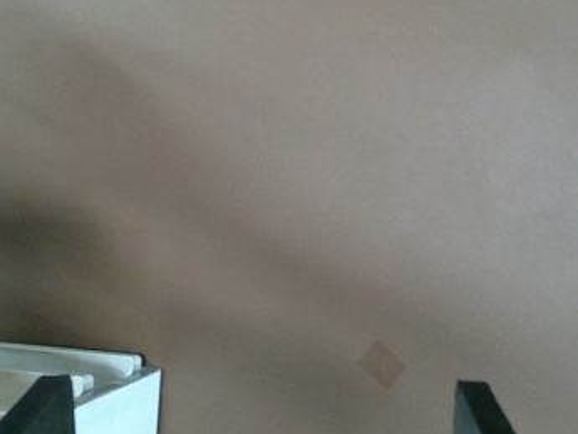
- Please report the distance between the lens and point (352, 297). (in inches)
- 20.0 inches
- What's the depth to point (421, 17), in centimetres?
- 49.1 centimetres
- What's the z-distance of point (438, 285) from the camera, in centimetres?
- 48.9 centimetres
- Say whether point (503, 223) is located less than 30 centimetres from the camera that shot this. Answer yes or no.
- no
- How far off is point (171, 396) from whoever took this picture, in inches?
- 21.6 inches
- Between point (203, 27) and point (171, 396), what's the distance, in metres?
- 0.308 metres
